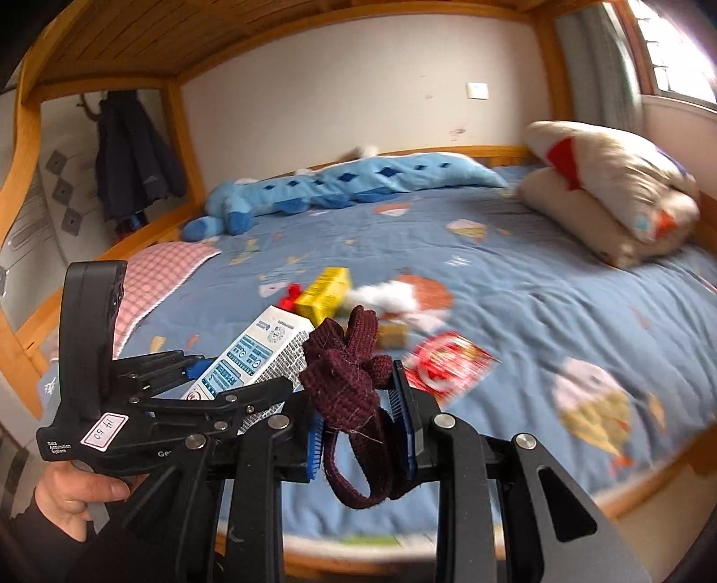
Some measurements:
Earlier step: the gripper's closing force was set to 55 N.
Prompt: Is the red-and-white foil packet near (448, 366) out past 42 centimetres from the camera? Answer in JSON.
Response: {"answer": false}

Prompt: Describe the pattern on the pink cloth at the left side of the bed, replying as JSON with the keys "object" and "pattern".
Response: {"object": "pink cloth", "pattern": "checked"}

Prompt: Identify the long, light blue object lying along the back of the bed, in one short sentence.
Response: It is a long plush toy or pillow with dark blue diamond shapes.

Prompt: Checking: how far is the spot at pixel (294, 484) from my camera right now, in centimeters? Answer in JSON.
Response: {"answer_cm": 23.5}

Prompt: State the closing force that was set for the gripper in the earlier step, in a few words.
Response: 55 N

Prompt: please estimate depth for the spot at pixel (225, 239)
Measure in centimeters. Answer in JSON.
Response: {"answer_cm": 107.0}

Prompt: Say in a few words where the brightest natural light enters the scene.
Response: Window at the upper right

